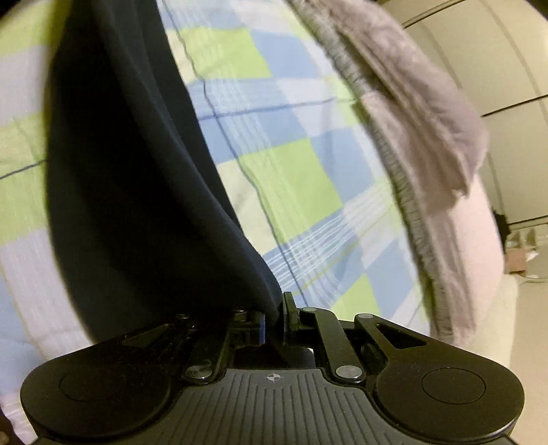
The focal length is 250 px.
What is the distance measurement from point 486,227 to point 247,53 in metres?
0.71

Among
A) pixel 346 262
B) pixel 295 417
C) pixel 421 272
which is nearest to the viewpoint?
pixel 295 417

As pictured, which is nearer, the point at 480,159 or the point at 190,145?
the point at 190,145

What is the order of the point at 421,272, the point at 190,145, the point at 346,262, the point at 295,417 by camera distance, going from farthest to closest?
the point at 421,272 > the point at 346,262 > the point at 190,145 > the point at 295,417

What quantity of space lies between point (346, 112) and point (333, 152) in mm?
156

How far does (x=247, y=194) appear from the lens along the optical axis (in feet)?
1.00

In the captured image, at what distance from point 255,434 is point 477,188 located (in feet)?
2.40

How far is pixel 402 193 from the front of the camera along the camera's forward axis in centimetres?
55.8

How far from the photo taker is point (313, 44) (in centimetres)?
51.2

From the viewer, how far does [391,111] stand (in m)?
0.51

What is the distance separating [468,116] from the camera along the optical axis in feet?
1.31

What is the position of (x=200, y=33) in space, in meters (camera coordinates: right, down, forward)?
(-0.124, -0.335, 0.300)

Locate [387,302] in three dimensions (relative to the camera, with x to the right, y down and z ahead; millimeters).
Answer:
(226, 131, 468)

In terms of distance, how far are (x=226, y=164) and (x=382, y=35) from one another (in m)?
0.55

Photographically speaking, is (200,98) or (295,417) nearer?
(295,417)

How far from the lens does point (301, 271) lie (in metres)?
0.34

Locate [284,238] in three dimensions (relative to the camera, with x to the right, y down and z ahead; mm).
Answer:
(11, 0, 330)

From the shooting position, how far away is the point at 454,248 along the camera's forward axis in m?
0.50

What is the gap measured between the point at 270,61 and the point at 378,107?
0.938 feet

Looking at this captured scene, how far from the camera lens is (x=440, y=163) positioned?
0.46 meters

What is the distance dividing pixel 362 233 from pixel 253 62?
1.201 feet

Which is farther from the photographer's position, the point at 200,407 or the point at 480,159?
the point at 480,159

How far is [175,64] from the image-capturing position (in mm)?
267
